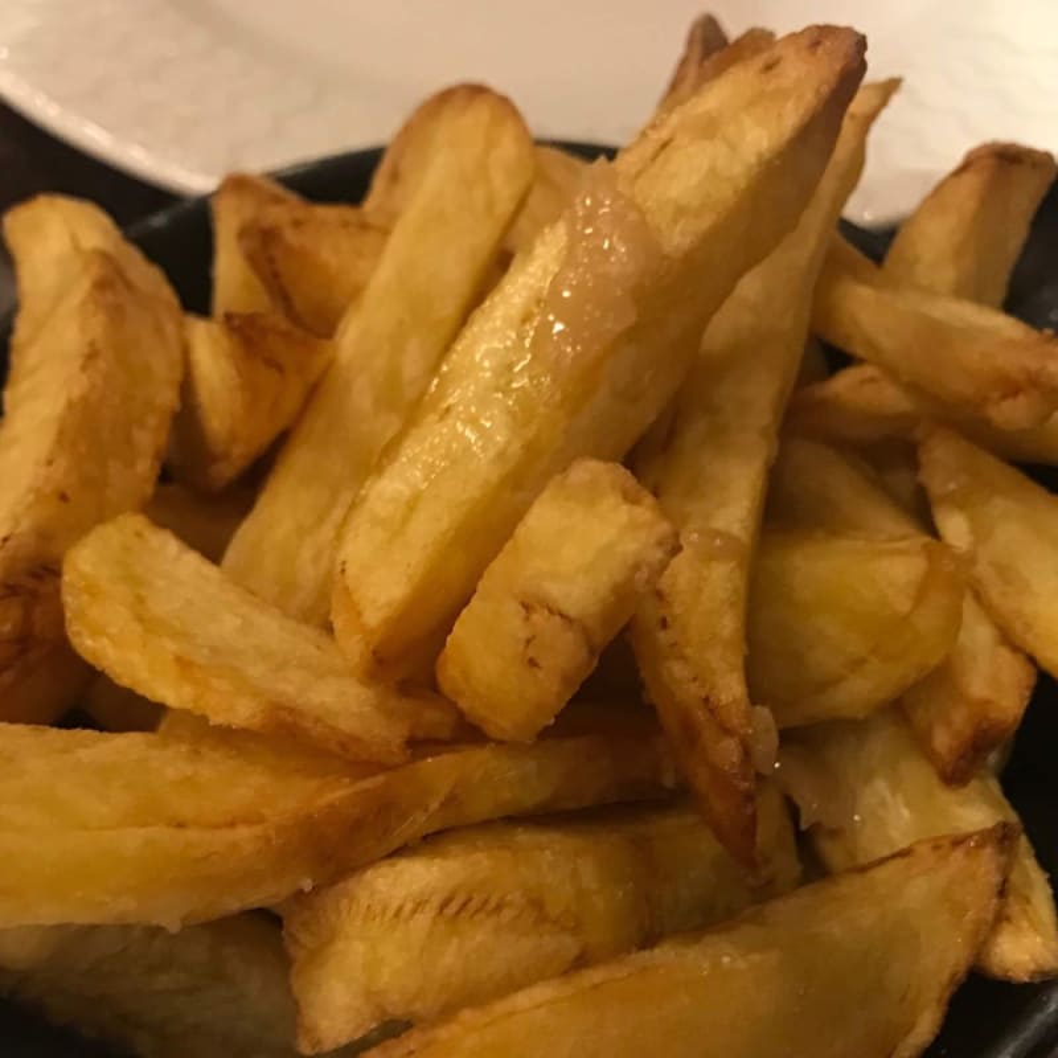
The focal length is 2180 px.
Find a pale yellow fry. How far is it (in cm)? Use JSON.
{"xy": [733, 495], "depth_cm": 24.7}
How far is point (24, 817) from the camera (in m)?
0.217
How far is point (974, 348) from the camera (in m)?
0.256
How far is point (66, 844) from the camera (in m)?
0.216
